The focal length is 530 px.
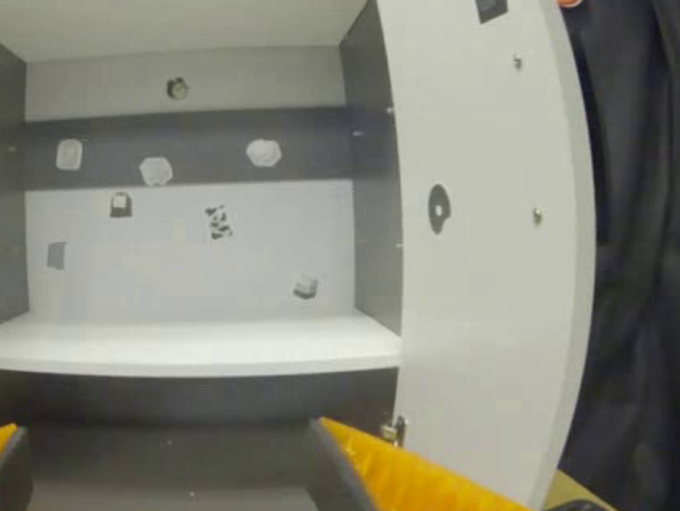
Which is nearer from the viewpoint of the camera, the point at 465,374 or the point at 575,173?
the point at 575,173

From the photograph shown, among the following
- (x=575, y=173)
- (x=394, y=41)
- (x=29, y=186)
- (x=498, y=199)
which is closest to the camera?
(x=575, y=173)

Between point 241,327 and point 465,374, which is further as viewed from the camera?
point 241,327

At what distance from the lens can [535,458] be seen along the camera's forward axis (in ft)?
0.954

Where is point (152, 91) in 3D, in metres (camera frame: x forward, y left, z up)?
(0.768, 0.296, 0.308)

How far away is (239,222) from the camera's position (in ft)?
2.709

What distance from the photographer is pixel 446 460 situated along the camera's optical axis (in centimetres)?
42.2

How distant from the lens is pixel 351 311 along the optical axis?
85.9 centimetres

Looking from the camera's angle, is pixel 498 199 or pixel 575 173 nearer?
pixel 575 173

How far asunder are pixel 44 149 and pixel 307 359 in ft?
1.919

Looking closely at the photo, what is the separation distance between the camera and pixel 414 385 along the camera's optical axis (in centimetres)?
51.2

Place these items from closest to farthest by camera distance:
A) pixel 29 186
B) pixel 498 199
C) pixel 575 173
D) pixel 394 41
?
pixel 575 173 < pixel 498 199 < pixel 394 41 < pixel 29 186

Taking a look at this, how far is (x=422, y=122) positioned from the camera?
47.4cm

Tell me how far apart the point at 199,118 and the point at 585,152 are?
66.8cm

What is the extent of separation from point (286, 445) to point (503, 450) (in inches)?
21.40

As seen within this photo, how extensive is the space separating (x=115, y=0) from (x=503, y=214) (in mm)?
538

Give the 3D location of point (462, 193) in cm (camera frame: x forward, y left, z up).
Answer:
(40.7, -10.1, 5.3)

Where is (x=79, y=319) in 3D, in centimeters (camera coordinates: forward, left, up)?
(75.8, 41.5, -12.6)

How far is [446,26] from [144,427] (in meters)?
0.814

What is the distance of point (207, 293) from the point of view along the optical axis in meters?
0.822

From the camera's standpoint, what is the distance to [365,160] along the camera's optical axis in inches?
30.59

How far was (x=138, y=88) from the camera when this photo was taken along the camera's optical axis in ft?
2.498

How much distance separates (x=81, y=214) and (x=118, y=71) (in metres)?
0.283
